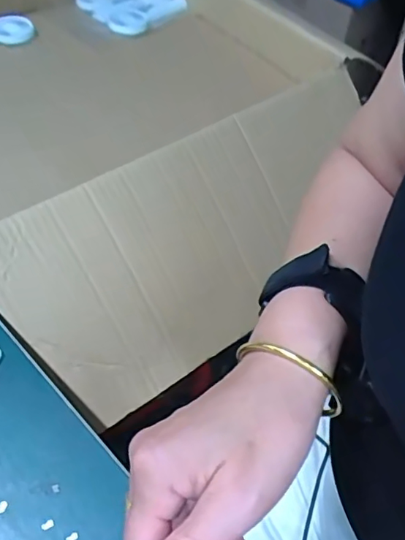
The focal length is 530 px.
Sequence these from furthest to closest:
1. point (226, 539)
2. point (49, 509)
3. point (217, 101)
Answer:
point (217, 101) > point (49, 509) > point (226, 539)

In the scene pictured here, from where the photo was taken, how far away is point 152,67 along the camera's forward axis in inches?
34.35

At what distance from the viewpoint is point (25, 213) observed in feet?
1.530

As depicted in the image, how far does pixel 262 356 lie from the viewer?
268 millimetres

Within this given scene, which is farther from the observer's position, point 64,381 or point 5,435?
point 64,381

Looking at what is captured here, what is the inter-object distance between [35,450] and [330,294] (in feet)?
0.675

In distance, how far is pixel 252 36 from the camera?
939mm

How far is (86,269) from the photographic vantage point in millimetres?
485

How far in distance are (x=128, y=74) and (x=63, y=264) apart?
0.487 m

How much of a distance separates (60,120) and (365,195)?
0.655 metres

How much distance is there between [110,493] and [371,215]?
0.763 ft

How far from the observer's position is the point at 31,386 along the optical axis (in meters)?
0.357

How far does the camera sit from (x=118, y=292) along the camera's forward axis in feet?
1.626

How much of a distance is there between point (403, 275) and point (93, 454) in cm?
21.4

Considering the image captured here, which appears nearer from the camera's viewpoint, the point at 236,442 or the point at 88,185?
the point at 236,442

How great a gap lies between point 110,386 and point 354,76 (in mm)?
496

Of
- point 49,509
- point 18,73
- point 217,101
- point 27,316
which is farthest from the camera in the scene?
point 217,101

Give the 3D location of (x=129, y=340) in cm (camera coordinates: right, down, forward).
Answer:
(-6.9, 6.6, 49.4)

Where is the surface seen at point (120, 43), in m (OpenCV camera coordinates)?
(-0.117, -0.323, 0.785)

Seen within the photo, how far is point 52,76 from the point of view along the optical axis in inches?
30.97

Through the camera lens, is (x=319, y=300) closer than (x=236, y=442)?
No

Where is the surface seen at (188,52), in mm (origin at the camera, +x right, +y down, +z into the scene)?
(-23, -347, 876)

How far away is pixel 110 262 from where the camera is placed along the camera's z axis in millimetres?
498
